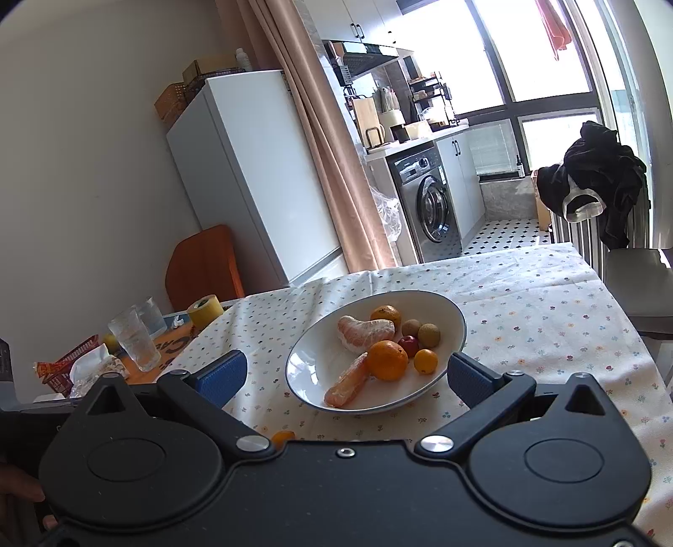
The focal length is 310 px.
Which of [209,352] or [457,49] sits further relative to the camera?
[457,49]

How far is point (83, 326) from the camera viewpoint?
3.290ft

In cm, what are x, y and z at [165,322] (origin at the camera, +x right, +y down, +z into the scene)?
(-52.3, 12.7, 79.8)

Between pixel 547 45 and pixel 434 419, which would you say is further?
pixel 547 45

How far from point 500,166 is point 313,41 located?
6.657 ft

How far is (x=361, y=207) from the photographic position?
4.583 feet

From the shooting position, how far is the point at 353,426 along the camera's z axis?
283 millimetres

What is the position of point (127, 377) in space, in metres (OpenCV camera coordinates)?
(-0.480, 0.218, 0.545)

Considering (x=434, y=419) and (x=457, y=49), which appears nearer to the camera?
(x=434, y=419)

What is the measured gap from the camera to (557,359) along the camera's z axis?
25.1 cm

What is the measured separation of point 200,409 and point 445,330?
1.005 feet

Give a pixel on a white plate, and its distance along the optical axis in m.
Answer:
(303, 358), 0.370 m

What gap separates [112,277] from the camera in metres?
1.13

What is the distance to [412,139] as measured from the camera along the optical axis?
184.6 centimetres

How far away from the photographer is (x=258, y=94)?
1065mm

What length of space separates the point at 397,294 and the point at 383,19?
2566 mm

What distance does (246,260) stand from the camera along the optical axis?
127.9 centimetres

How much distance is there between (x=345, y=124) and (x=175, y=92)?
808mm

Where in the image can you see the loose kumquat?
(282, 438)
